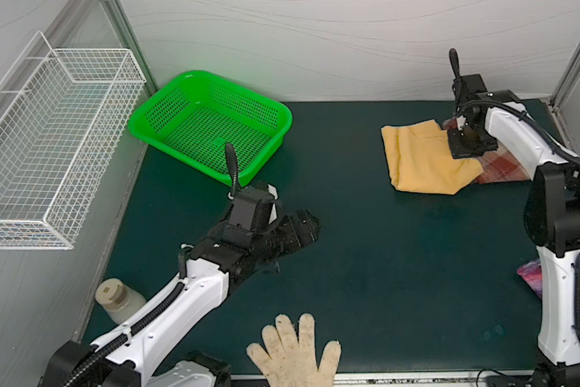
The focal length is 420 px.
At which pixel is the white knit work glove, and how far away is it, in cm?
(302, 382), 76.7 cm
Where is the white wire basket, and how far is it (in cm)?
(15, 173), 68.3 cm
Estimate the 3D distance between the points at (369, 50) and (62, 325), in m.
0.931
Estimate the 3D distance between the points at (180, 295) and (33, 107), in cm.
46.4
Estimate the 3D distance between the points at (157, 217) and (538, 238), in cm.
83.0
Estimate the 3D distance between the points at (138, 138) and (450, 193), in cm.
78.5
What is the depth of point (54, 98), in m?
0.778
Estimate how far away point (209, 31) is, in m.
1.071
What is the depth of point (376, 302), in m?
0.880
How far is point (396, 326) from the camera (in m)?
0.844
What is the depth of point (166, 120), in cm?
116.0
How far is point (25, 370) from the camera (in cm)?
73.8
